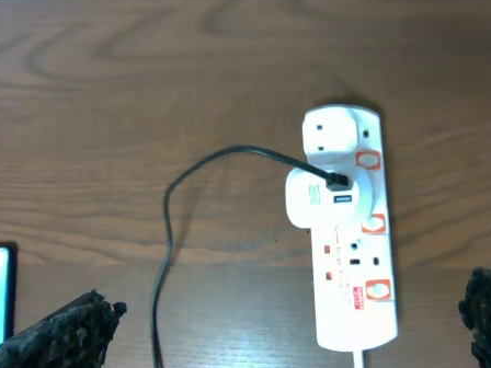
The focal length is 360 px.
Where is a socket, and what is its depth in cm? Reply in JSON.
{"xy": [350, 232], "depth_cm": 30.3}
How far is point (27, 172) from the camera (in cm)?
42.3
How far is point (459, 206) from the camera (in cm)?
31.3
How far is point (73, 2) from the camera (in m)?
0.444
